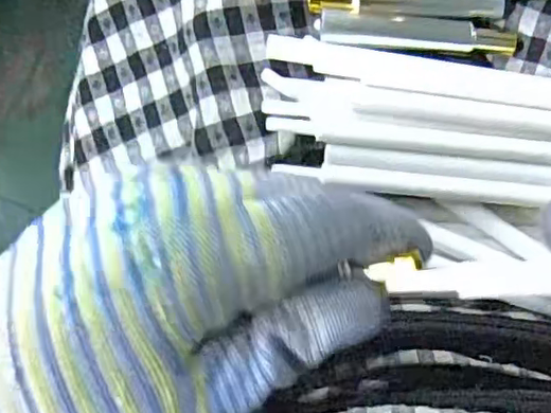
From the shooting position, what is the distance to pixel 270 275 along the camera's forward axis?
0.536ft

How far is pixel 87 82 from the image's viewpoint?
1.003ft

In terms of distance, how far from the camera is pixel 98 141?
308mm

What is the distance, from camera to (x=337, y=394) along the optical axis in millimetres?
265

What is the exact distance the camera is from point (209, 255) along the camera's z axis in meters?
0.16

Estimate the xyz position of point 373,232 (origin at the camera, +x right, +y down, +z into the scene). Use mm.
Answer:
(28, 7, 175)

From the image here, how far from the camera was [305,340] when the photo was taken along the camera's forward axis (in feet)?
0.58

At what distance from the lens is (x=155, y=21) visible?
292mm

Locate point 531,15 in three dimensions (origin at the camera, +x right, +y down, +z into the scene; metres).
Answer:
(0.116, -0.087, 0.267)

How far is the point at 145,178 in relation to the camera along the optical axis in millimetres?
299

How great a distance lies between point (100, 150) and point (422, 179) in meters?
0.15

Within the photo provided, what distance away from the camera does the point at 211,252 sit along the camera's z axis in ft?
0.52

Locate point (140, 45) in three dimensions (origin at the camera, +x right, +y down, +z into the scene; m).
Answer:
(-0.059, -0.074, 0.296)
